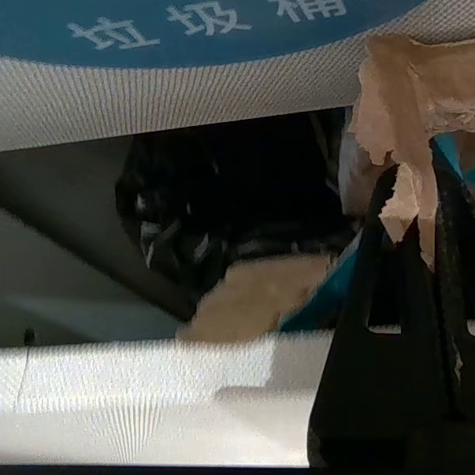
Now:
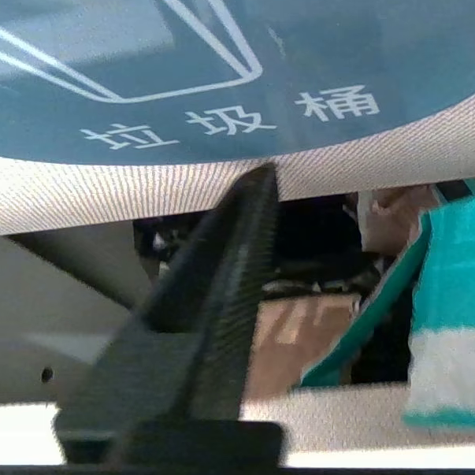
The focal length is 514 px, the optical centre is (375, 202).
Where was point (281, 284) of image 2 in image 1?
[260, 243]
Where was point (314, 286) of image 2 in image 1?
[293, 245]
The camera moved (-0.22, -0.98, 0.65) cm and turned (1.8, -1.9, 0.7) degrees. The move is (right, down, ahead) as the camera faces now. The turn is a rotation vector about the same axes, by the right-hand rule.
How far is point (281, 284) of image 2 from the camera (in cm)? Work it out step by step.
In image 1: (260, 243)
Lens distortion: small
Without the rotation = (260, 243) rotated by (-1.8, 1.9, -0.7) degrees = (278, 260)
Shift in y = 260 - 284 = -24 px
Pixels from centre = 260 - 202 = 58 px
Depth = (focal length * move down - pixels from centre * move ahead) / shift = (514 * (-0.98) - 58 * 0.65) / (-24) = (-503.72 - 37.7) / (-24) = -541.42 / (-24) = 22.6 cm
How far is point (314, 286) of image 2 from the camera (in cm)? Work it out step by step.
In image 1: (293, 245)
Lens distortion: small
Without the rotation = (293, 245) rotated by (-1.8, 1.9, -0.7) degrees = (311, 262)
Shift in y = 262 - 286 = -24 px
Pixels from centre = 262 - 202 = 60 px
Depth = (focal length * move down - pixels from centre * move ahead) / shift = (514 * (-0.98) - 60 * 0.65) / (-24) = (-503.72 - 39) / (-24) = -542.72 / (-24) = 22.6 cm
